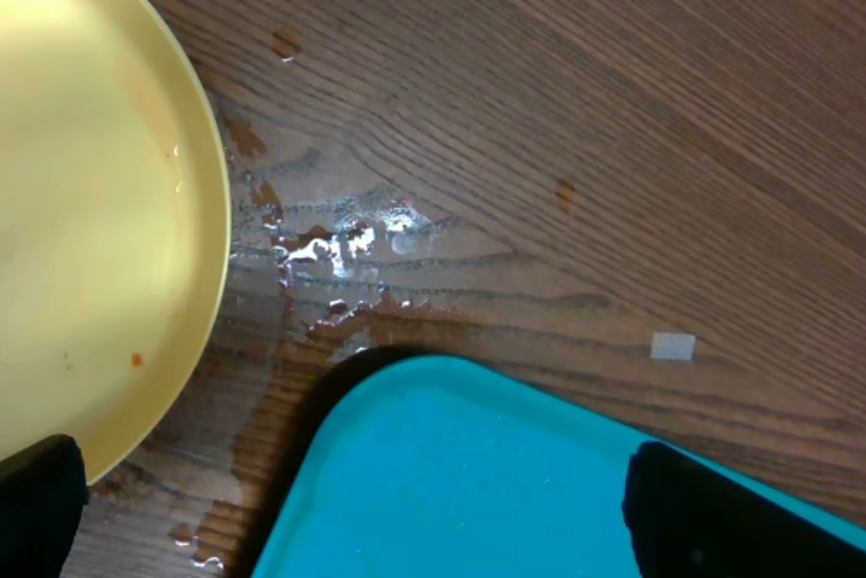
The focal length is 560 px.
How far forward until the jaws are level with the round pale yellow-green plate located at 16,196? 9.3 cm
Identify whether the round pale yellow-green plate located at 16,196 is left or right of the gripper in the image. left
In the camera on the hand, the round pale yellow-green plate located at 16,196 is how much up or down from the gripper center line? up: 1.7 cm
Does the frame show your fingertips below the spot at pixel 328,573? no
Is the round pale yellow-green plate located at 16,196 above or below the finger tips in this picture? above
